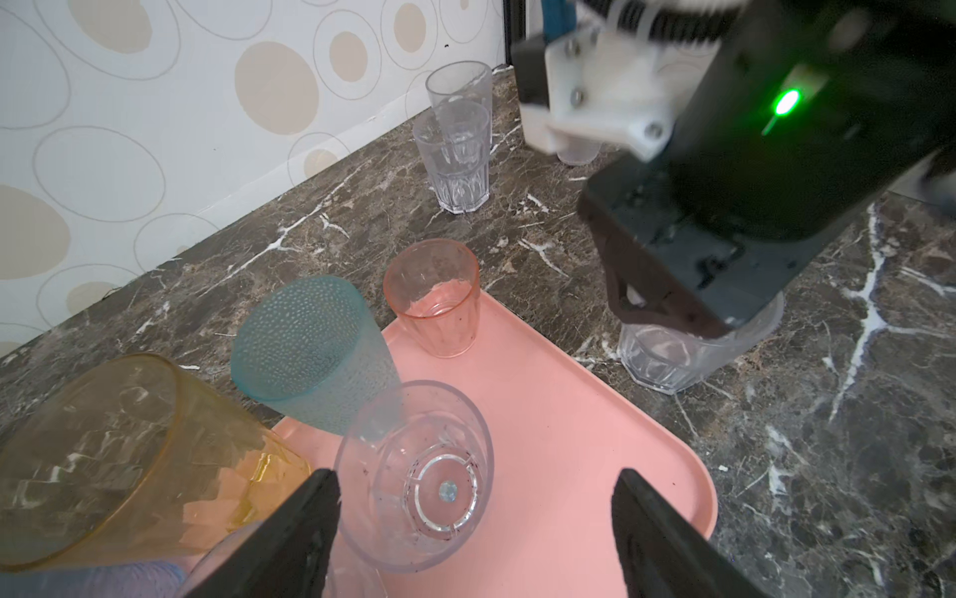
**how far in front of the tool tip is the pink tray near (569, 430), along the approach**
0.122 m

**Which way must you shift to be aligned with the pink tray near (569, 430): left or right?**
right

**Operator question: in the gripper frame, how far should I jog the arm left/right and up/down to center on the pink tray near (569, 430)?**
right 0.073 m and down 0.108 m

